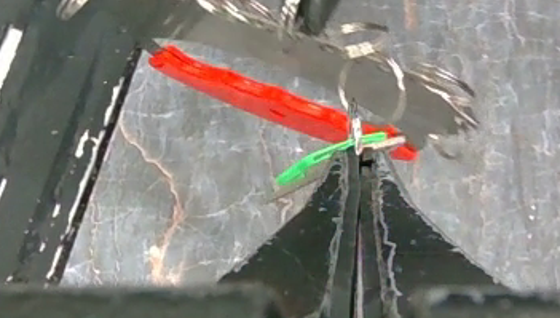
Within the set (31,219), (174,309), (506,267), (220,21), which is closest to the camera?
(174,309)

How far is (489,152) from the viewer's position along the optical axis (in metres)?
0.48

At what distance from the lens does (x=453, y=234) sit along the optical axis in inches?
18.36

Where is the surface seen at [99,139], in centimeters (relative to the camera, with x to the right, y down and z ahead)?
(-10.1, -1.2, 40.8)

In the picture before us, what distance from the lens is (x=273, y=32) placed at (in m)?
0.22

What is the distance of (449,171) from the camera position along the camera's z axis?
472 mm

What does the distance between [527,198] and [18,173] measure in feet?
1.09

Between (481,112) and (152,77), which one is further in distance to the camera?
(481,112)

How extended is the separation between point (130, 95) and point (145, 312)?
1.286ft

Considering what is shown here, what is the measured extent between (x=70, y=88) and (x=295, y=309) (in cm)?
35.8

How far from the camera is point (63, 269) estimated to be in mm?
395

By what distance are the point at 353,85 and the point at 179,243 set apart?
0.730ft

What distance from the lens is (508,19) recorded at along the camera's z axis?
50.5 cm

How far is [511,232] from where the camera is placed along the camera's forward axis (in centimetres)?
47.9

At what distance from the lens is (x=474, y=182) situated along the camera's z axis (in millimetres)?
476

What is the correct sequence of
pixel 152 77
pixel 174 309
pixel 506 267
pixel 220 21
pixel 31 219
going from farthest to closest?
pixel 506 267 → pixel 152 77 → pixel 31 219 → pixel 220 21 → pixel 174 309

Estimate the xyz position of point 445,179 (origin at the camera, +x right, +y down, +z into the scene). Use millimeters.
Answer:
(115, 14, 470)

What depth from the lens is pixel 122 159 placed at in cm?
41.1

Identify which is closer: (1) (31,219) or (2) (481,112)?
(1) (31,219)

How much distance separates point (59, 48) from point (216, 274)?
0.16 metres

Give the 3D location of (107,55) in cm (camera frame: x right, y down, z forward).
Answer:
(-9.9, -6.2, 41.5)

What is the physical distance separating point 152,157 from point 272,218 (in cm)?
8.0
